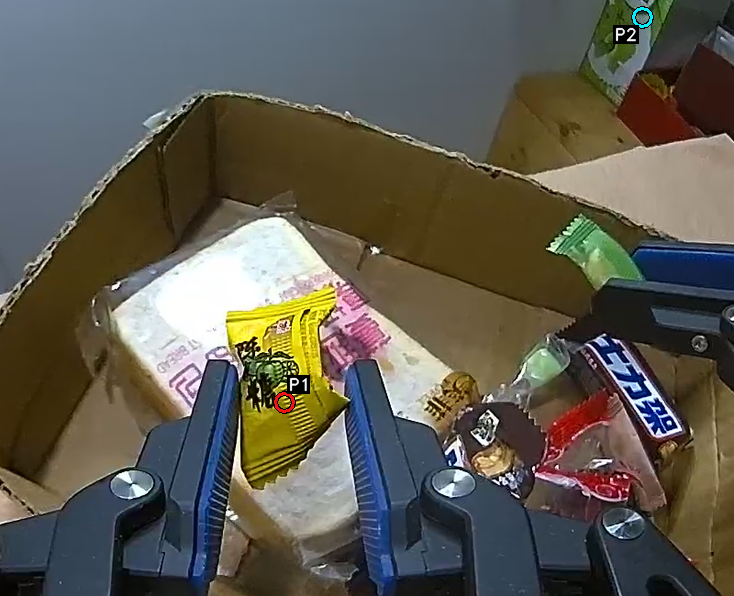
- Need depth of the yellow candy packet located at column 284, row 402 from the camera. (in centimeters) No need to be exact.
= 14
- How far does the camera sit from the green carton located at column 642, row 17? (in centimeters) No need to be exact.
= 72
